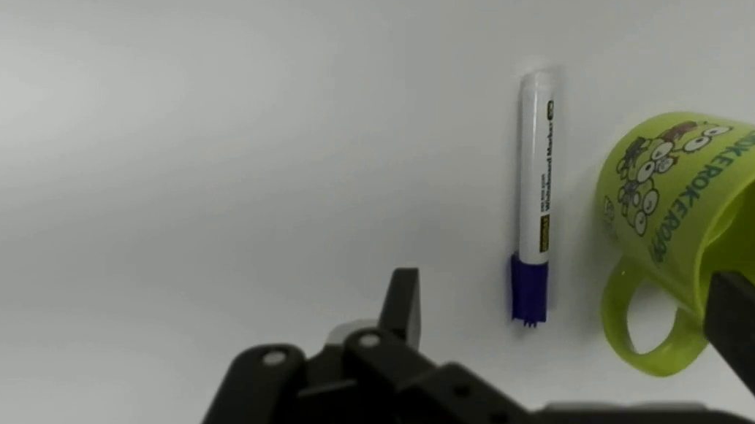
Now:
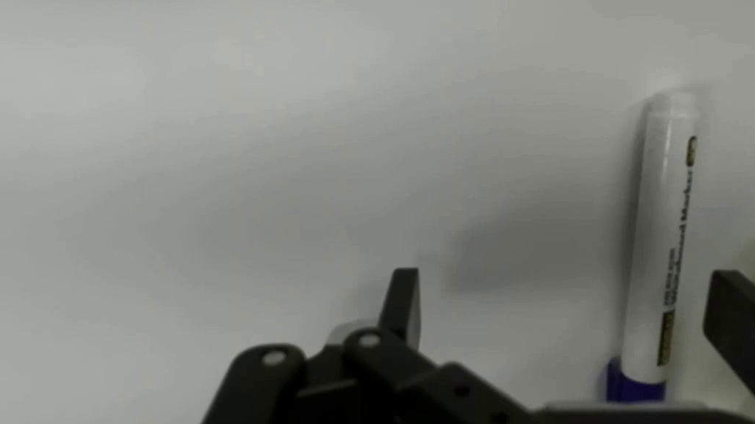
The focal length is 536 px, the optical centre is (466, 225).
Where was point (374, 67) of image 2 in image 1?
[341, 63]
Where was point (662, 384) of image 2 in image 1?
[545, 265]
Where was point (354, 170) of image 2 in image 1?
[332, 133]
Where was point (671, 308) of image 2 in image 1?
[546, 213]
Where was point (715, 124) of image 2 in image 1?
[568, 92]
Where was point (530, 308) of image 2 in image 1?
[456, 220]
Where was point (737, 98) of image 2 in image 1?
[580, 74]
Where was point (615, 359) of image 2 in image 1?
[515, 252]
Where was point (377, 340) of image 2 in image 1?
on the gripper
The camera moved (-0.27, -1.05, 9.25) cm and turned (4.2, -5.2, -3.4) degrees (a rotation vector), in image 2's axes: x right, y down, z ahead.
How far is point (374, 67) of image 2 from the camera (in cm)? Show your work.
Same point in image 1: (341, 63)
Lens distortion: small
With the camera's turn undone = (341, 63) rotated by (-4.2, 5.2, 3.4) degrees = (402, 102)
Parallax in y = 102 − 67 = 35 px
Pixels from centre = 102 − 225 = -123 px
Depth = (focal length × move down − pixels from centre × move ahead) / parallax = (536 × (-1.05) − (-123) × 9.25) / 35 = (-562.8 − (-1137.75)) / 35 = 574.95 / 35 = 16.4 cm
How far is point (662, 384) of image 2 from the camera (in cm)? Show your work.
Same point in image 1: (545, 265)
Lens distortion: small
With the camera's turn undone = (545, 265) rotated by (-4.2, 5.2, 3.4) degrees = (593, 312)
Parallax in y = 312 − 384 = -72 px
Pixels from centre = 312 − 225 = 87 px
Depth = (focal length × move down − pixels from centre × move ahead) / parallax = (536 × (-1.05) − 87 × 9.25) / (-72) = (-562.8 − 804.75) / (-72) = -1367.55 / (-72) = 19.0 cm
